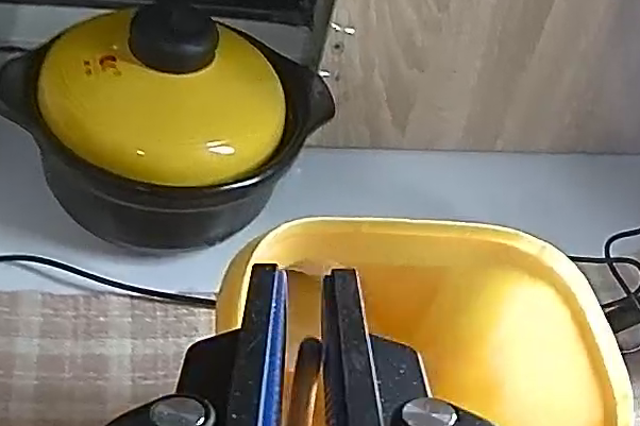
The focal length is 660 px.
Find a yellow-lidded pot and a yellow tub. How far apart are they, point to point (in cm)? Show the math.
Yellow-lidded pot: at (158, 95), depth ≈ 33.6 cm
Yellow tub: at (512, 339), depth ≈ 25.5 cm
Offset in the image plane ≈ 19.4 cm
Depth offset = 33.6 - 25.5 = 8.1 cm
Total distance = √(offset in the image plane² + depth offset²) = √(19.4² + 8.1²) = 21.0 cm
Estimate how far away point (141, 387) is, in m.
0.31
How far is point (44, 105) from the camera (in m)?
0.34
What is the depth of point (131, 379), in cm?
31.0
